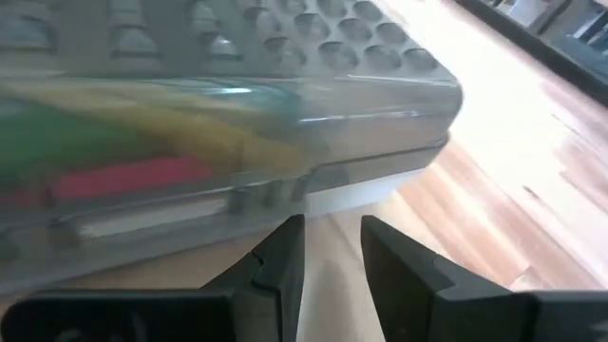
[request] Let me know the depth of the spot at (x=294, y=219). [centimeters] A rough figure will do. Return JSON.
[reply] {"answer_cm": 10}
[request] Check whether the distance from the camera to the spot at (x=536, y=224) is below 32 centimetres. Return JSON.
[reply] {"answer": true}
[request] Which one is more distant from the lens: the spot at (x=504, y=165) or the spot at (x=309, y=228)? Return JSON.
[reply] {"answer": "spot at (x=504, y=165)"}
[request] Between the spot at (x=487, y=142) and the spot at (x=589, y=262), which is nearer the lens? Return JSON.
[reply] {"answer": "spot at (x=589, y=262)"}
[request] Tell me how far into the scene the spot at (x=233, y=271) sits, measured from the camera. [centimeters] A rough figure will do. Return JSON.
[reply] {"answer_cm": 7}
